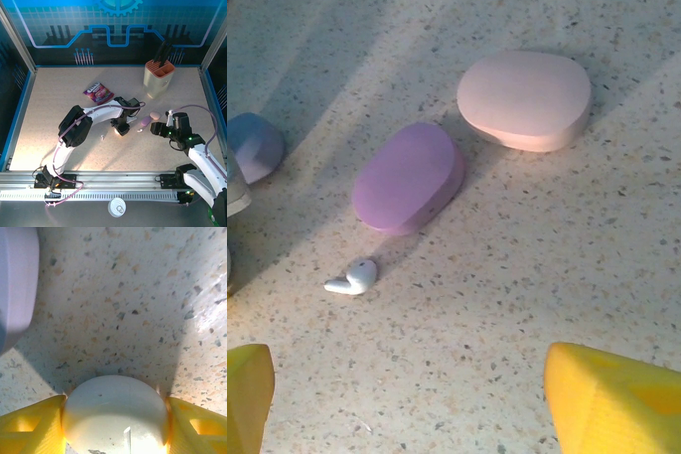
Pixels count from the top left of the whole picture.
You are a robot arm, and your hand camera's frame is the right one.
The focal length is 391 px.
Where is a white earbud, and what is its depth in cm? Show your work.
Pixel: (354, 276)
Endpoints: (346, 270), (363, 293)
Apparent span = √((363 - 346)² + (293 - 270)²) = 29 px
Real span ≈ 1.5 cm
Depth = focal length · real span / apparent span = 391 · 1.5 / 29 = 20.2 cm
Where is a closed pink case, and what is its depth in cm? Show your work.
Pixel: (525, 98)
Endpoints: (457, 88), (589, 111)
Apparent span = √((589 - 457)² + (111 - 88)²) = 134 px
Real span ≈ 6.0 cm
Depth = focal length · real span / apparent span = 391 · 6.0 / 134 = 17.5 cm
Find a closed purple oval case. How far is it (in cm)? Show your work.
Pixel: (409, 175)
Endpoints: (365, 224), (451, 138)
Apparent span = √((451 - 365)² + (224 - 138)²) = 122 px
Real span ≈ 5.7 cm
Depth = focal length · real span / apparent span = 391 · 5.7 / 122 = 18.3 cm
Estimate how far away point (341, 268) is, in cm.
22.1
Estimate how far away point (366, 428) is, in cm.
19.4
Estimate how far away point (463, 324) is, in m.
0.185
